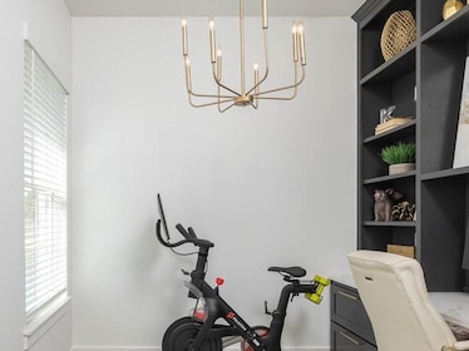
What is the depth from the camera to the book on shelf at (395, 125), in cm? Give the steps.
Edges: (374, 133), (413, 119)
True size parallel to the image plane ≈ 29.7 cm
Apparent size = √((413 - 374)² + (133 - 119)²) = 41 px
Focal length ≈ 380 px
Distance = focal length × true size / apparent size = 380 × 29.7 / 41 = 275.3 cm
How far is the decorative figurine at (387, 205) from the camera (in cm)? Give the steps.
Edges: (388, 188), (388, 221)
True size parallel to the image plane ≈ 25.9 cm
Apparent size = 221 - 188 = 33 px
Distance = focal length × true size / apparent size = 380 × 25.9 / 33 = 298.2 cm
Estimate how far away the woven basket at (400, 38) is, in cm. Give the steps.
Edges: (397, 10), (397, 55)
True size parallel to the image plane ≈ 32.0 cm
Apparent size = 55 - 10 = 45 px
Distance = focal length × true size / apparent size = 380 × 32.0 / 45 = 270.2 cm
